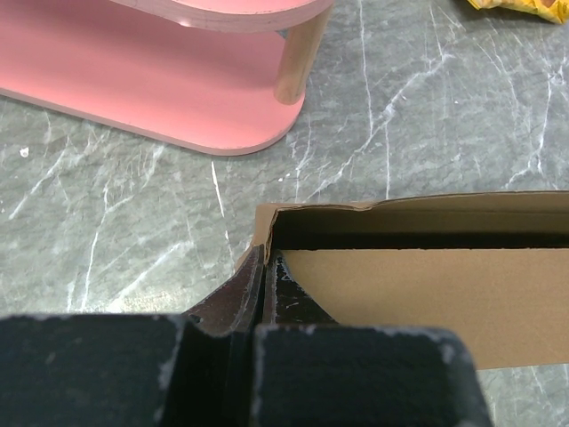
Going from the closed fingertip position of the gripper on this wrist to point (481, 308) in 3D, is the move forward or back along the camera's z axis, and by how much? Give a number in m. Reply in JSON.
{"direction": "forward", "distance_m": 0.025}

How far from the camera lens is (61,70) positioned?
13.59 inches

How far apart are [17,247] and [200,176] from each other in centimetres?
18.0

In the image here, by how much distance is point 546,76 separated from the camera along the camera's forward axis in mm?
513

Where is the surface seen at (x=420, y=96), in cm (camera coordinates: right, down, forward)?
(18.1, -15.7, 45.7)

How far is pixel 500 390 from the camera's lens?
357 millimetres

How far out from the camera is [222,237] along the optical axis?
1.159ft

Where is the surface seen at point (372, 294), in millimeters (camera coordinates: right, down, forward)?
(43, 38, 167)

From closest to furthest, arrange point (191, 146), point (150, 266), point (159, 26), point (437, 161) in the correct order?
point (150, 266), point (191, 146), point (159, 26), point (437, 161)

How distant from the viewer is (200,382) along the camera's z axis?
46 mm

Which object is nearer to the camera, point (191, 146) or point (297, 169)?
point (191, 146)

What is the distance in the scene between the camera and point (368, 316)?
0.541ft

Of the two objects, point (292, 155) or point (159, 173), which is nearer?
point (159, 173)

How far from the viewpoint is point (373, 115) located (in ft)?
1.42

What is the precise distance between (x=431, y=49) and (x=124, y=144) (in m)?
0.43

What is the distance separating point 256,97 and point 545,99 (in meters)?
0.43

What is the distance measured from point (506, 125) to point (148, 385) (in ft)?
1.83

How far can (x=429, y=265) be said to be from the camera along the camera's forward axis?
6.83 inches

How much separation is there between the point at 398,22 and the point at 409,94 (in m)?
0.12

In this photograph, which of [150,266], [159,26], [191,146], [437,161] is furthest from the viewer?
[437,161]

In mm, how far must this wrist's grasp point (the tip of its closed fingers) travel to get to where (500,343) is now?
126

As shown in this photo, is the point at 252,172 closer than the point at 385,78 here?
Yes

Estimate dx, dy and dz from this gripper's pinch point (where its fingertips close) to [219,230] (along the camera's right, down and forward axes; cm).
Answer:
(-5.9, -0.2, 20.5)

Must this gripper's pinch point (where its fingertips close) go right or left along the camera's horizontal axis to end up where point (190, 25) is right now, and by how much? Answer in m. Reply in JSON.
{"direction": "left", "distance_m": 0.049}

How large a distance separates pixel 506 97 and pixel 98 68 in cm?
52.2

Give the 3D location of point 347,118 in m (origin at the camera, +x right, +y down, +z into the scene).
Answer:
(0.078, -0.118, 0.425)

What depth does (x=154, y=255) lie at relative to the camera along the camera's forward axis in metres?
0.34
